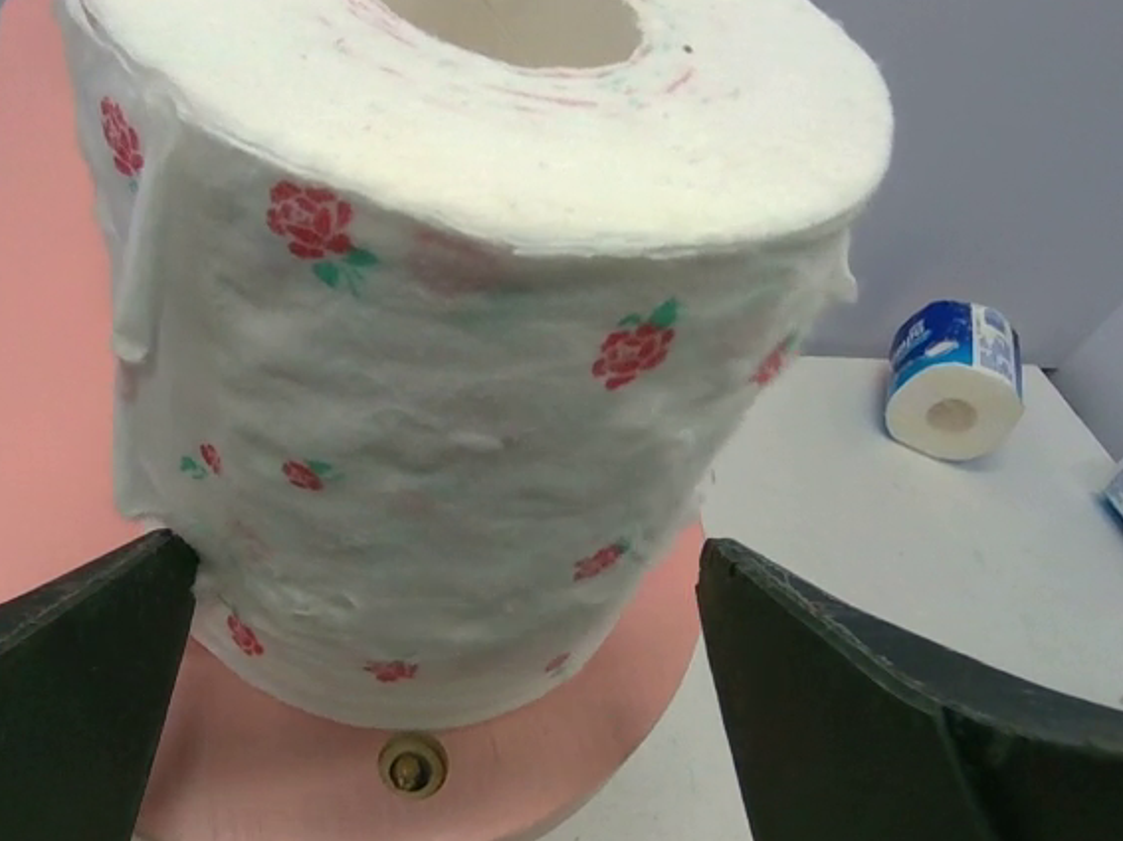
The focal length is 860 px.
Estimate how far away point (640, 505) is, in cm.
11.9
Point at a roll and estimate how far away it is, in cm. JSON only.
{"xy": [957, 384], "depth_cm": 74.4}
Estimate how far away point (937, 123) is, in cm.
68.5
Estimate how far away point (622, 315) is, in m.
0.09
